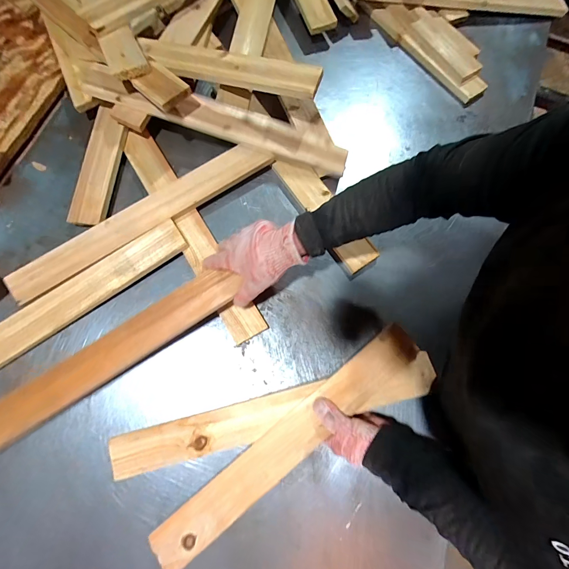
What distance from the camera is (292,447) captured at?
42.7 centimetres

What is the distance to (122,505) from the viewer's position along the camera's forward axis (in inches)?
17.31

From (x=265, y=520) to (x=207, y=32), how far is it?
911 millimetres

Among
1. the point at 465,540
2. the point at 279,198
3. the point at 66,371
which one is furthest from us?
the point at 279,198

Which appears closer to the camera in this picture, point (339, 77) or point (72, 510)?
point (72, 510)

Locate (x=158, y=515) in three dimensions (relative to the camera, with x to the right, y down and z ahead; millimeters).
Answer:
(-183, 337, 432)

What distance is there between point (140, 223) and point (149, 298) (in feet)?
0.425

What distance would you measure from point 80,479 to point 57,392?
145 millimetres

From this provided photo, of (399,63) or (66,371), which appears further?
(399,63)

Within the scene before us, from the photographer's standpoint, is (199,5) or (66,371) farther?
(199,5)

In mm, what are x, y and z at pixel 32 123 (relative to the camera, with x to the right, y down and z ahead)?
(-487, -310, 572)

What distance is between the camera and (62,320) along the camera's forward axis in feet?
1.546

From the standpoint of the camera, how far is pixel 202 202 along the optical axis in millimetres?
539

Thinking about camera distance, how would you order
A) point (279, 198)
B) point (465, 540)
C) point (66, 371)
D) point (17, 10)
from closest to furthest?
point (465, 540), point (66, 371), point (279, 198), point (17, 10)

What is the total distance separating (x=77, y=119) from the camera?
1.931 ft

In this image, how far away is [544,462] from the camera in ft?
0.601

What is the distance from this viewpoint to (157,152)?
0.568m

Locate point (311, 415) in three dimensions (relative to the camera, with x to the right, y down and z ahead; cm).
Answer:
(3.9, 19.2, 43.3)

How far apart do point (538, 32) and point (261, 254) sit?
2.822 feet

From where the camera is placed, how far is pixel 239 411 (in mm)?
450

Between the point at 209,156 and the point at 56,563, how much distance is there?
72.0 centimetres

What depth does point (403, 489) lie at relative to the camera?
351 mm

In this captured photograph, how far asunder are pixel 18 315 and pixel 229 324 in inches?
13.00
